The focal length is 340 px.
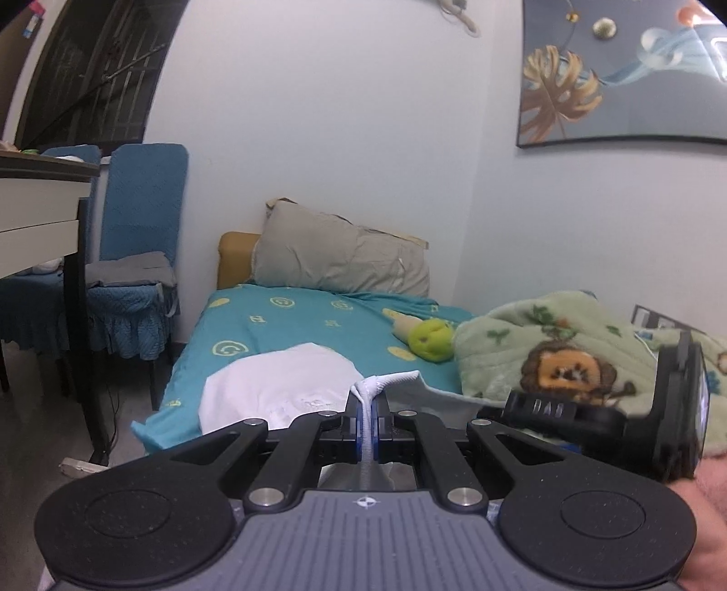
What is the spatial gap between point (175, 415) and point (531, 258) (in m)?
1.238

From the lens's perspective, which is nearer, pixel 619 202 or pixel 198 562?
pixel 198 562

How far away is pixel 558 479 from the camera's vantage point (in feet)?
0.195

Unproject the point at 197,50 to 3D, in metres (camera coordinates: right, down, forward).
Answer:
(-0.712, -1.121, 0.958)

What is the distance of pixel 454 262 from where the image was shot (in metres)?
1.600

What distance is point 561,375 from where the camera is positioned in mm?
461

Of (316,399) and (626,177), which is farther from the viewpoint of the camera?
(626,177)

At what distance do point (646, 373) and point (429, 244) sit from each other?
1.219 meters

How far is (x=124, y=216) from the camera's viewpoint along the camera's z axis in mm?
1033

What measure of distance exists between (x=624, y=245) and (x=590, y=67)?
67.3 cm

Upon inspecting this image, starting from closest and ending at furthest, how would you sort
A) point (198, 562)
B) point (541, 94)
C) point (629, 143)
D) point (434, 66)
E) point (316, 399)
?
point (198, 562)
point (316, 399)
point (629, 143)
point (541, 94)
point (434, 66)

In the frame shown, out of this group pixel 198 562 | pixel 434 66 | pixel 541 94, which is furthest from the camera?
pixel 434 66

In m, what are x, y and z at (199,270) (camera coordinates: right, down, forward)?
(-0.681, -0.185, 1.255)

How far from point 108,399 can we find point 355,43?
173.2 centimetres

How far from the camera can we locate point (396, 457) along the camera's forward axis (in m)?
0.098

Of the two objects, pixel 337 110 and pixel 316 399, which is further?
pixel 337 110

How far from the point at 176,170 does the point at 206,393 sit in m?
1.101

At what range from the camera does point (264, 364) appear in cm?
44.8

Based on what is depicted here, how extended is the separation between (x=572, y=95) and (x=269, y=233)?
1248 millimetres

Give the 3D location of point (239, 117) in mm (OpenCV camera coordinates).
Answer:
(-513, -799, 1124)

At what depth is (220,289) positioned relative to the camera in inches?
45.68

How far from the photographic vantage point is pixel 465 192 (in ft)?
4.956

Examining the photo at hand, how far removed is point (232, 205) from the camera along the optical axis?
122.4 centimetres
